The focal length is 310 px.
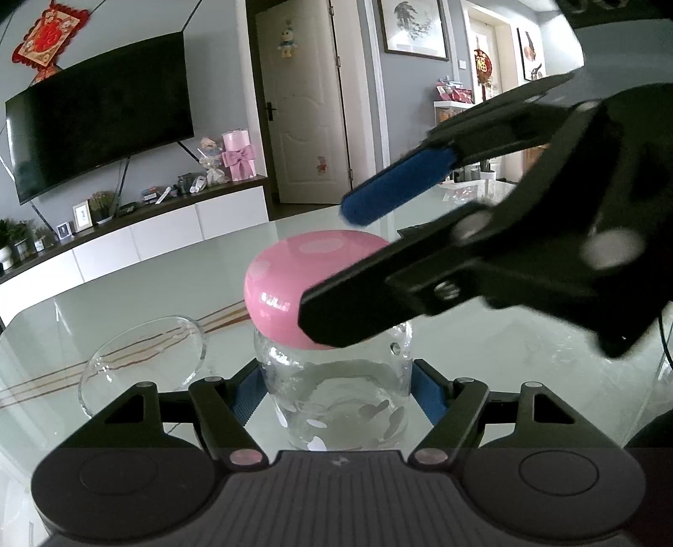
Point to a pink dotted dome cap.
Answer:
(295,278)

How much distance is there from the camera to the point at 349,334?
9.3cm

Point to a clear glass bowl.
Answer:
(143, 362)

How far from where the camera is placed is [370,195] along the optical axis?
0.462 ft

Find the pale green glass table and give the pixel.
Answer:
(484, 349)

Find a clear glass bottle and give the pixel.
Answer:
(341, 400)
